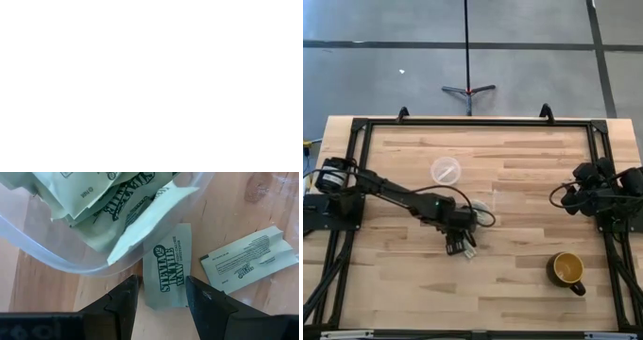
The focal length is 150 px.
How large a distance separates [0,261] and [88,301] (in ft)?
0.211

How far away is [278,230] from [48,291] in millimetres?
173

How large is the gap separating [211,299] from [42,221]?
0.384ft

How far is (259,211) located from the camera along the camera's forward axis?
10.9 centimetres

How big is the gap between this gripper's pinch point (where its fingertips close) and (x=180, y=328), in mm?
37

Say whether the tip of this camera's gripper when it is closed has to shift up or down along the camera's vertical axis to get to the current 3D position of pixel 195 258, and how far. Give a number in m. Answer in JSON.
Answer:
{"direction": "up", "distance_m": 0.019}

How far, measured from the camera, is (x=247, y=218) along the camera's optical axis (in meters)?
0.109

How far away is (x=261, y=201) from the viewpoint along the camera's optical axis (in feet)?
0.358

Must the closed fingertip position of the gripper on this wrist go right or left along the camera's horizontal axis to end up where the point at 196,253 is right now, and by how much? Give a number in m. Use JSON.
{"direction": "right", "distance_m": 0.023}

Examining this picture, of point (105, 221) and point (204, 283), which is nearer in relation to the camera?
point (105, 221)

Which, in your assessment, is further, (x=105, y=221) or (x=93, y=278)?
(x=93, y=278)

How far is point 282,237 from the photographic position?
11.2 cm

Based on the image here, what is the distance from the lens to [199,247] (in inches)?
4.28

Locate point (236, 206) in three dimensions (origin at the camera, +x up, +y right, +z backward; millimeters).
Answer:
(37, 62, -108)

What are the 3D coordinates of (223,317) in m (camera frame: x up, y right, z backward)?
(-0.025, 0.031, -0.063)

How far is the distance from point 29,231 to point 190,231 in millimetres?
113

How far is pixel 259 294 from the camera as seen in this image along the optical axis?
11.4cm

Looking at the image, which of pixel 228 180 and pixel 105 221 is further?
pixel 228 180

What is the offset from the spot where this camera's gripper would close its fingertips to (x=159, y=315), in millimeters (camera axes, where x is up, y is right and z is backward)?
(-24, -4, -1)

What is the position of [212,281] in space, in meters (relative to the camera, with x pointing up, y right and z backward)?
(-0.018, 0.045, -0.110)

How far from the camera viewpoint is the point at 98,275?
0.106 metres

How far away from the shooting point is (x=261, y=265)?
11.0cm

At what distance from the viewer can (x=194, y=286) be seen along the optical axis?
0.301ft

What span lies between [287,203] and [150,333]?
14.0 cm
